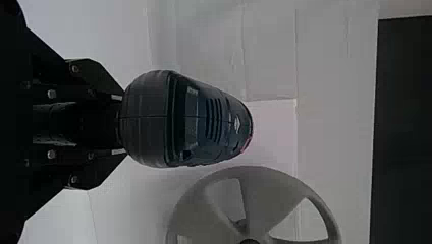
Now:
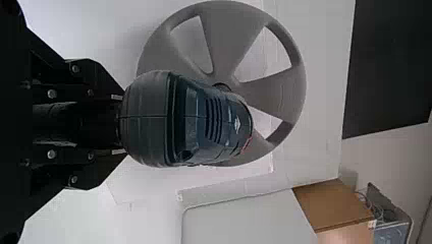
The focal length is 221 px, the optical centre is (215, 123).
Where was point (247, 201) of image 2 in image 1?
out of view
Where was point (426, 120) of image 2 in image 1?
out of view
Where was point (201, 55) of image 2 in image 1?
[233, 198]
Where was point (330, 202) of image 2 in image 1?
out of view
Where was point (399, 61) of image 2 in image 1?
[426, 174]
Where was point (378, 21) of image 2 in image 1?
[398, 135]
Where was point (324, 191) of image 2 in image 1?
out of view
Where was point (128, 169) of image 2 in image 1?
out of view
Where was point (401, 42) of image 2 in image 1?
[425, 156]
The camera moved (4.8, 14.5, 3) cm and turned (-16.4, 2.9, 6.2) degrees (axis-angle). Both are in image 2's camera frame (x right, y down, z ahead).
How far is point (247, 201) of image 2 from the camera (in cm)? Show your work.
In image 1: out of view, so can't triangulate
Depth ≈ 132.7 cm
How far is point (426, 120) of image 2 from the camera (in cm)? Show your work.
In image 1: out of view, so can't triangulate
Depth ≈ 135.5 cm
